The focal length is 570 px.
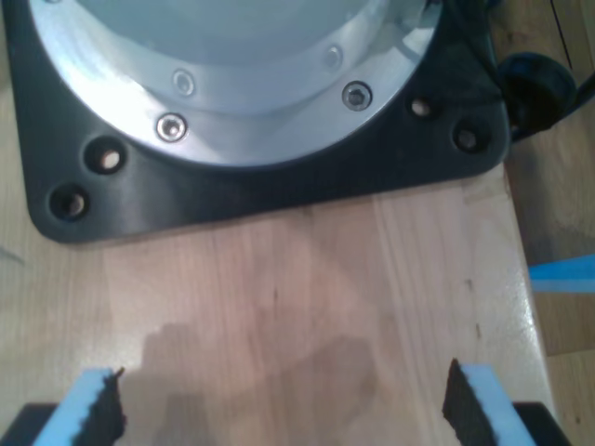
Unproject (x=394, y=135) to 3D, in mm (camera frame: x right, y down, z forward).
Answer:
(28, -26, 163)

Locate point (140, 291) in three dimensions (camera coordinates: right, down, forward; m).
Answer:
(-0.048, 0.019, 0.172)

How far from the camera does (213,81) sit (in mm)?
110

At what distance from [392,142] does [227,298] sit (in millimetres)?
69

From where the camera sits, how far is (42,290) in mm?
171

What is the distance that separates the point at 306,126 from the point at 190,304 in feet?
0.213

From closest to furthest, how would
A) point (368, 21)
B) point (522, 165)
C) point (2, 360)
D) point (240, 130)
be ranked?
point (368, 21) < point (240, 130) < point (2, 360) < point (522, 165)

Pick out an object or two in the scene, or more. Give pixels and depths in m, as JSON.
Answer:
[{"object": "wooden tabletop", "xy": [307, 287], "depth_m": 0.173}, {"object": "black base plate", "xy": [279, 185], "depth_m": 0.159}]

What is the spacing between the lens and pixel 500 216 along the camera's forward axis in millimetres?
175

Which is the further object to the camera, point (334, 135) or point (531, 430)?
point (334, 135)

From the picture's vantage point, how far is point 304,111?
0.137 m

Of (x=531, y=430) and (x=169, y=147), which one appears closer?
(x=531, y=430)

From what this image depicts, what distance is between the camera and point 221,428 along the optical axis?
16.9cm

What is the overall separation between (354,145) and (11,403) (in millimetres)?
126

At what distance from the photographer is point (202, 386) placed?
170 millimetres

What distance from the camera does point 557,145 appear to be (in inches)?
38.59

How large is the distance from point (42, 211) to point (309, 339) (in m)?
0.088

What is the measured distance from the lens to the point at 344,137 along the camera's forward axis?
0.517ft
